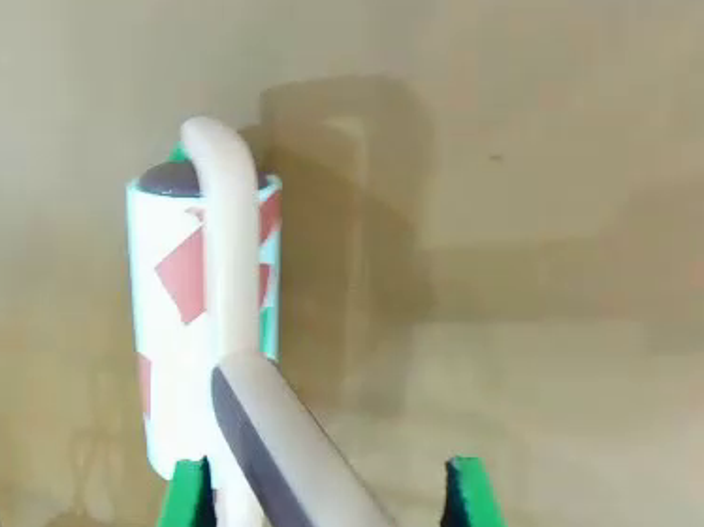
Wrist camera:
### What distance is the surface at (298,128) from the camera at?
A) 126 millimetres B) 41 millimetres C) 223 millimetres D) 72 millimetres
C

### How distant is the surface at (298,128) from the surface at (592,424)?
A) 60 millimetres B) 144 millimetres C) 93 millimetres D) 39 millimetres
B

### what is distance of the surface at (403,125) to the camera
A) 212 millimetres B) 111 millimetres C) 58 millimetres
A

### Which has the larger depth value, the surface at (21,15) or the surface at (409,46)?
A) the surface at (21,15) B) the surface at (409,46)
A

### Please tell me the depth of the surface at (592,424) as seen from the camera.
A) 226 millimetres B) 124 millimetres
A

### Tell me the distance from the viewpoint to the surface at (343,232).
A) 353 millimetres B) 230 millimetres
B

